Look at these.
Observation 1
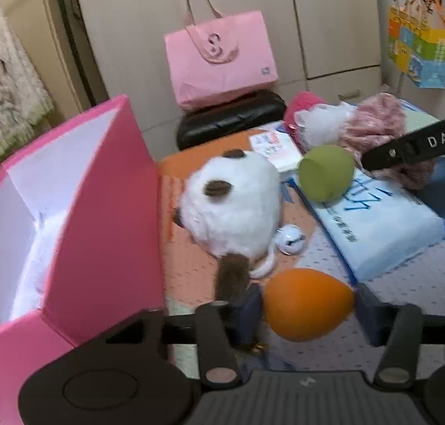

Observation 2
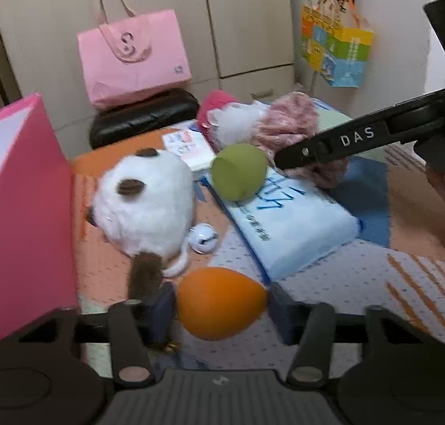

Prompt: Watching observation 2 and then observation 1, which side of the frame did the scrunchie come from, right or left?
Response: left

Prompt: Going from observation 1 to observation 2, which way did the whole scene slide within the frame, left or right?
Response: left

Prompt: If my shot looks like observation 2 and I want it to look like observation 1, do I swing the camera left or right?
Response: left

